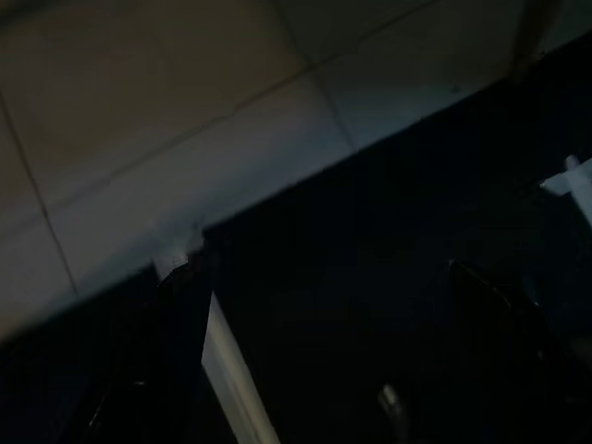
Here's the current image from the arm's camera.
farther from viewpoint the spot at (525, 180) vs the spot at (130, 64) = spot at (130, 64)
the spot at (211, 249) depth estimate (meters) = 0.62
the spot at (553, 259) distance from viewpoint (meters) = 0.55
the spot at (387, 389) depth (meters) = 0.55
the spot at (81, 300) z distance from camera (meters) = 0.64
